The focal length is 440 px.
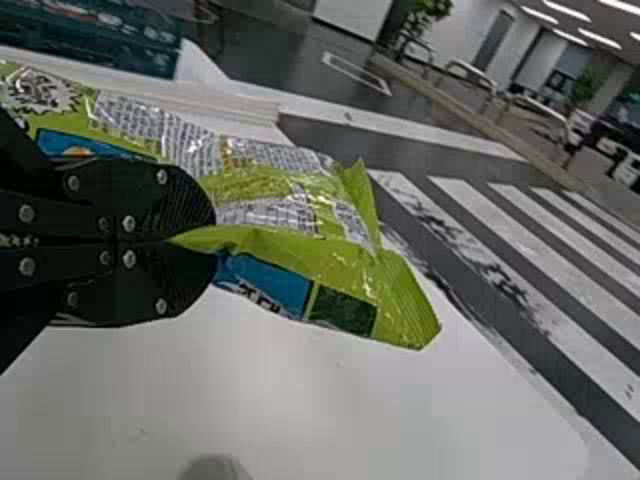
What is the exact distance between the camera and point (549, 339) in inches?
83.68

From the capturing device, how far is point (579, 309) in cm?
255.2

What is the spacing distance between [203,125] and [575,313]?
2.551 metres

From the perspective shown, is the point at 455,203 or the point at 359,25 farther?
the point at 359,25

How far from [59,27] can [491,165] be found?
4899mm

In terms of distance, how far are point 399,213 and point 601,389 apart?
4.685ft

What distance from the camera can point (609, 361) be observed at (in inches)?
85.27

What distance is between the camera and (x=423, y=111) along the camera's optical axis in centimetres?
619.4

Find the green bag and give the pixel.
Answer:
[269,185]

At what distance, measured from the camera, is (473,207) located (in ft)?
11.146

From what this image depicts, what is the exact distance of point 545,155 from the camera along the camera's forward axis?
645.8cm

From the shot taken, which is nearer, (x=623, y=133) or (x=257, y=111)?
(x=257, y=111)

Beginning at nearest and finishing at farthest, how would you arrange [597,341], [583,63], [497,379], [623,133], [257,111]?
[497,379], [257,111], [597,341], [623,133], [583,63]

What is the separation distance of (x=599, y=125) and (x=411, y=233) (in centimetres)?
714.8

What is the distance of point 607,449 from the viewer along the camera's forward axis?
1.605m

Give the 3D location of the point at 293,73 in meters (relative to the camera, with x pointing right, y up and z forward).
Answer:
(-0.306, 1.954, 5.094)

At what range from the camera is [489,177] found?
439.2 centimetres

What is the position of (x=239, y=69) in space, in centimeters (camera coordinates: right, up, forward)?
(-82.5, 176.4, 452.4)
